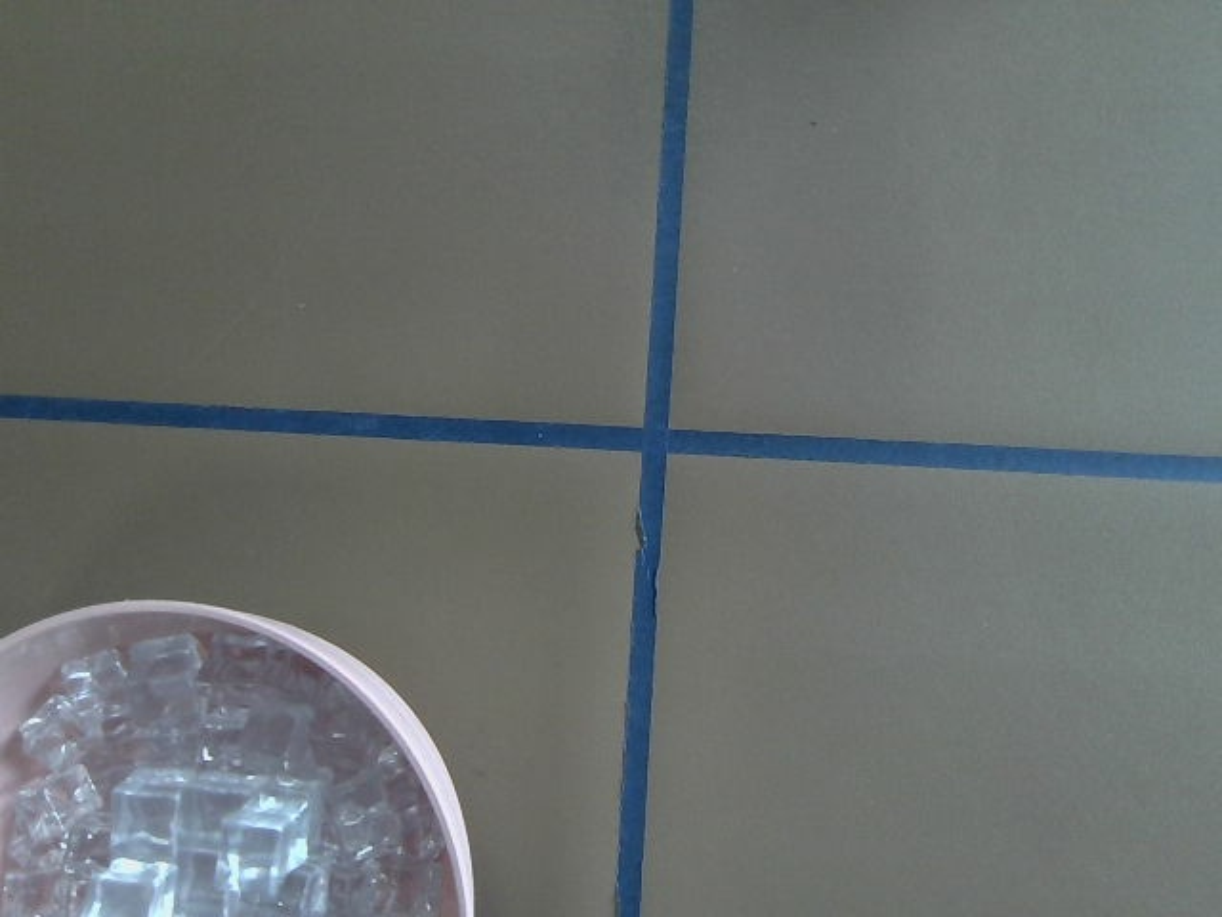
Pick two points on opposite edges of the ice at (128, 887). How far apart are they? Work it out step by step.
Physical size ≈ 3.0 cm
Edge pixels: (90, 887), (174, 887)
Size in the image = 174 - 90 = 84 px
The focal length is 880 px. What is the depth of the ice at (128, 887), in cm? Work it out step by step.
Depth = focal length · physical size / size in the image = 880 · 3.0 / 84 = 31.4 cm
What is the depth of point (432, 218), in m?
0.374
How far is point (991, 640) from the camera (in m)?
0.352
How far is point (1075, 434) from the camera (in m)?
0.354
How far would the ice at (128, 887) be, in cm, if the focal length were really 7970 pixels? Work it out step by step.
Depth = focal length · physical size / size in the image = 7970 · 3.0 / 84 = 284.6 cm
